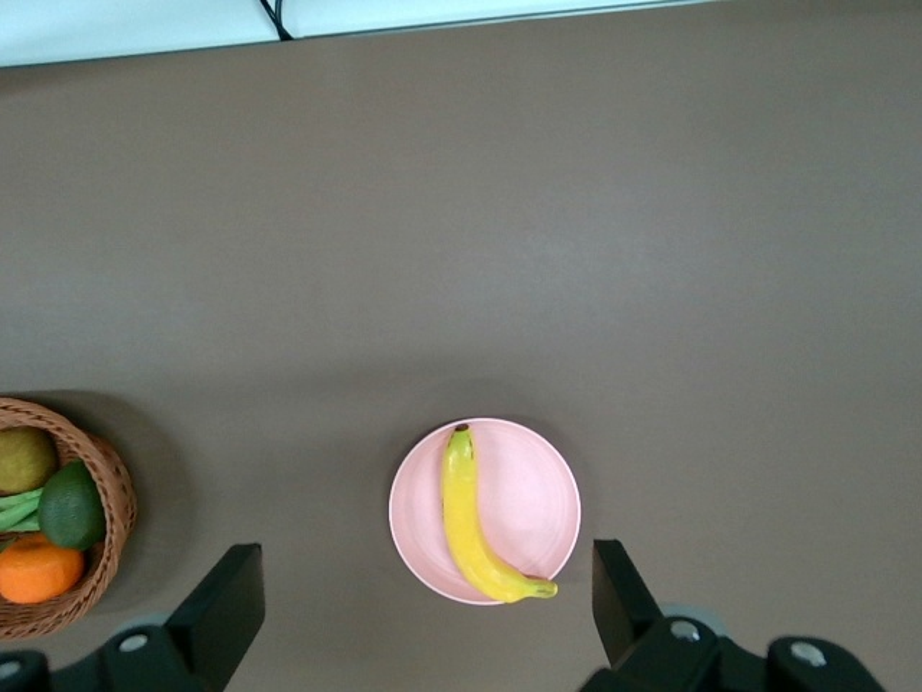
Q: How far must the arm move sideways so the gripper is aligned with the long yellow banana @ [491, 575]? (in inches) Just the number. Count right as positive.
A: 1.7
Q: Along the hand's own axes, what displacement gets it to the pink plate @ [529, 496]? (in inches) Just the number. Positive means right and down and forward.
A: [3.3, 5.7, 16.1]
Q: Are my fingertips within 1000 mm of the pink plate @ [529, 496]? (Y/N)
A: Y.
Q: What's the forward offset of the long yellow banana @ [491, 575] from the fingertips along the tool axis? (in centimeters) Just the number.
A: 37.8
